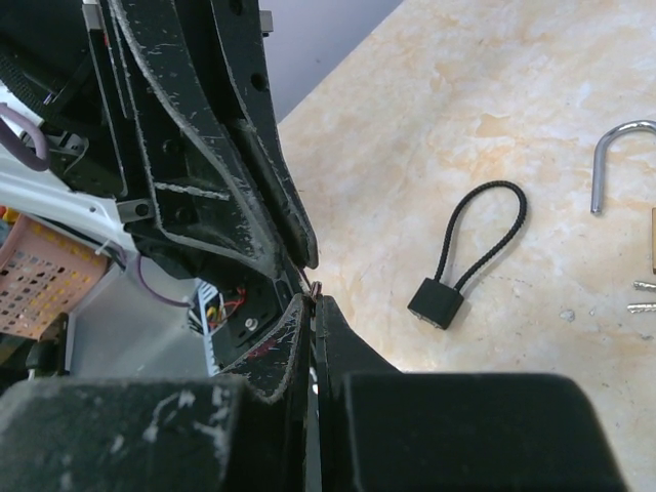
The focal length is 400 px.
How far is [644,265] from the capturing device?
0.26 metres

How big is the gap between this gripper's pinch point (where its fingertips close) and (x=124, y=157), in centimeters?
11.1

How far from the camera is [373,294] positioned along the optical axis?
1.238 feet

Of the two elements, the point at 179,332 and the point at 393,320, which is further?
the point at 179,332

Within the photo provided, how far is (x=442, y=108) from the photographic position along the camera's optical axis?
439mm

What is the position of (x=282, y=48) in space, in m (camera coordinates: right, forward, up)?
(-0.074, 0.651, 0.327)

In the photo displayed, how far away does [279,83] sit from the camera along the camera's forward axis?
0.68m

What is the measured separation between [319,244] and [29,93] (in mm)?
291

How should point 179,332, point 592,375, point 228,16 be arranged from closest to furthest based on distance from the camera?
point 228,16, point 592,375, point 179,332

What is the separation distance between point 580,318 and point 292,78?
0.59 m

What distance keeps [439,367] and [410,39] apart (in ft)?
1.45

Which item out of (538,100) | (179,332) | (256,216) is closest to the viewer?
(256,216)

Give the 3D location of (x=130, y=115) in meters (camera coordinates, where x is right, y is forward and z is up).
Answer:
(-0.082, 0.165, 0.056)

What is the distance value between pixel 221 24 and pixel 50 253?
0.70 meters

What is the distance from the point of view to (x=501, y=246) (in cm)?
31.7

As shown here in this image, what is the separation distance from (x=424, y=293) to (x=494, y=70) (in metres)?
0.26

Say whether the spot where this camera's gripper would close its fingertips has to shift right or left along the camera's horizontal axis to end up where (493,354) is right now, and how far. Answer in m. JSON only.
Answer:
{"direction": "right", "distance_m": 0.123}

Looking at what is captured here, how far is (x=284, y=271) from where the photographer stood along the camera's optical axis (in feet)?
0.46

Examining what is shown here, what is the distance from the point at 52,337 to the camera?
2.457 ft

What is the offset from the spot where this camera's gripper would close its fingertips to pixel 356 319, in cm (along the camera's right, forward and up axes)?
(3.0, 22.8, -4.5)

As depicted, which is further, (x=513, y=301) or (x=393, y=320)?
(x=393, y=320)

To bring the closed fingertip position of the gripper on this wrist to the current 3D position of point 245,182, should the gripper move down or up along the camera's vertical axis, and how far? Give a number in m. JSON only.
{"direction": "up", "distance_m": 0.043}

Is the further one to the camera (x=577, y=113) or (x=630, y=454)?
(x=577, y=113)

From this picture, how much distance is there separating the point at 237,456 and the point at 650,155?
1.181 ft

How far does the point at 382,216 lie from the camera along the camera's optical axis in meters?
0.42

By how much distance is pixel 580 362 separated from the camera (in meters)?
0.25

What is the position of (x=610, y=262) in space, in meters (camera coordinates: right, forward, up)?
(0.191, 0.269, -0.009)
